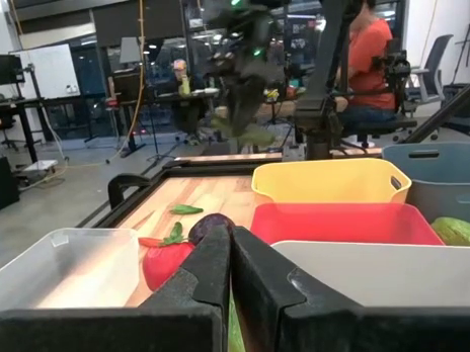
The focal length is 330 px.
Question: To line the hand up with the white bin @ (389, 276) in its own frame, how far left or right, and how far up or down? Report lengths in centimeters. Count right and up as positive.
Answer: [+16.1, -12.0]

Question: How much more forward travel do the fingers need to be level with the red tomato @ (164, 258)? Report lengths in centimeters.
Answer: 21.1

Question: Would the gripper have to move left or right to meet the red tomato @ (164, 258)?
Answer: left

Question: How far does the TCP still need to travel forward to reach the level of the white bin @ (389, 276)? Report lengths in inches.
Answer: 5.9

